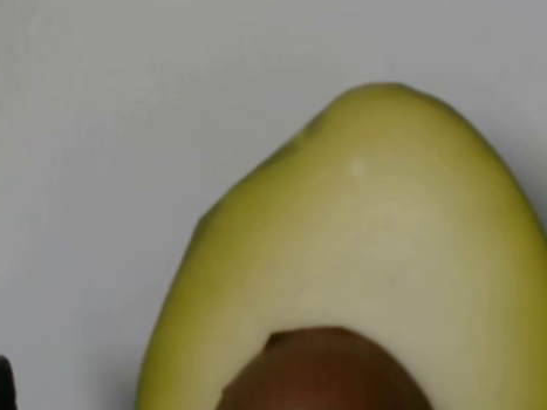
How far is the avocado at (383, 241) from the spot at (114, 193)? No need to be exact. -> 5 centimetres
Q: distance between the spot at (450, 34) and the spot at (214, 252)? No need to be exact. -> 5 centimetres
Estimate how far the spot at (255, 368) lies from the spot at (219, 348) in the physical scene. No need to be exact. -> 1 centimetre
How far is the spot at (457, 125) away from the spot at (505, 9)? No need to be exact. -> 2 centimetres
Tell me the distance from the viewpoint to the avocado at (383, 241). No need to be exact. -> 11 centimetres
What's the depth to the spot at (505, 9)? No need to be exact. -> 11 centimetres
